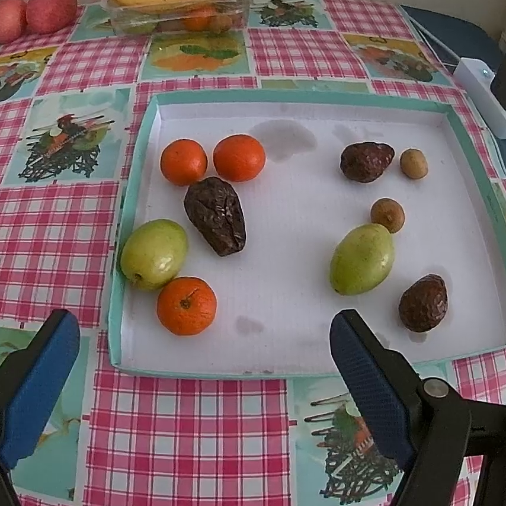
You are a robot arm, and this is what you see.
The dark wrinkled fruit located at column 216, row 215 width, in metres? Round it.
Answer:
Edge to edge, the dark wrinkled fruit located at column 216, row 215 spans 0.03 m.
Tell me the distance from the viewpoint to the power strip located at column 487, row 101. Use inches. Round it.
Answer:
Measured from the camera, the power strip located at column 487, row 101 is 12 in away.
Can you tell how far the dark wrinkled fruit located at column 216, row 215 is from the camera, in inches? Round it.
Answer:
The depth of the dark wrinkled fruit located at column 216, row 215 is 9 in.
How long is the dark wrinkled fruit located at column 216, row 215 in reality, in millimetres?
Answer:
Tip to tip, the dark wrinkled fruit located at column 216, row 215 measures about 54 mm.
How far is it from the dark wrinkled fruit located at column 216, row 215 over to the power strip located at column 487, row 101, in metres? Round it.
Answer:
The distance of the dark wrinkled fruit located at column 216, row 215 from the power strip located at column 487, row 101 is about 0.35 m.
